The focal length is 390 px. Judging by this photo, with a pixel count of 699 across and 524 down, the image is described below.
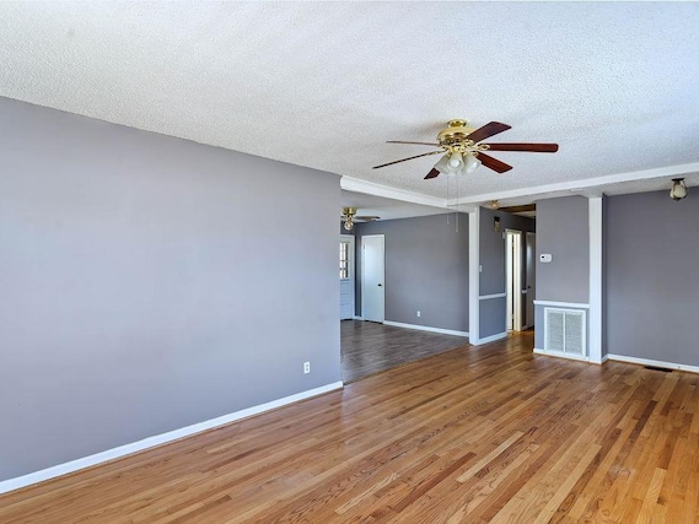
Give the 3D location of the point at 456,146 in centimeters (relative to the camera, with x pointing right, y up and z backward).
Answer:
(75, 81, -267)

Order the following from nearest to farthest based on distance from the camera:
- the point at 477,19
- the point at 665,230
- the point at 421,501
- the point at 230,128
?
the point at 477,19 < the point at 421,501 < the point at 230,128 < the point at 665,230

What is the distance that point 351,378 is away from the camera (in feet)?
15.0

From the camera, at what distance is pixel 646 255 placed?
4949 millimetres

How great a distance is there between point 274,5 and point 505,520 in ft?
8.88

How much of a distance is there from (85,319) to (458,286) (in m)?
5.80

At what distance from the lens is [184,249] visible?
3.17 meters

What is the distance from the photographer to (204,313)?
3266 millimetres

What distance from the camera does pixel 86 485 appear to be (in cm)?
249

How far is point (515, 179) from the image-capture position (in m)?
4.48

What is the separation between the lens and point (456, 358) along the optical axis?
17.8 ft

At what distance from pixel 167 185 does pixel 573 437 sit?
12.3 feet

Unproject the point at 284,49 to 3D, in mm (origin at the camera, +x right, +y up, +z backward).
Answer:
(-306, 1010, -1849)

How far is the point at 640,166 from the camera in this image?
149 inches

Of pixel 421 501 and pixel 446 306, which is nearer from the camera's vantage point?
pixel 421 501

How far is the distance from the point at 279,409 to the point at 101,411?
4.74ft

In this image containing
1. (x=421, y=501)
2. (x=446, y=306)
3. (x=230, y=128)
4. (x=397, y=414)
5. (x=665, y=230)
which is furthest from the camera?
(x=446, y=306)

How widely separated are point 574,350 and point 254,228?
15.3 ft

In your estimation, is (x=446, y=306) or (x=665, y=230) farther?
(x=446, y=306)

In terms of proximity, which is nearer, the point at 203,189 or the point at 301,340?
the point at 203,189

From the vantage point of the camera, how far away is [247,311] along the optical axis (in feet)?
11.6

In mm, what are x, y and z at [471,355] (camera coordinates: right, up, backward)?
(1808, -1382, -5631)

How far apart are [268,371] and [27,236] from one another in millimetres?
2074
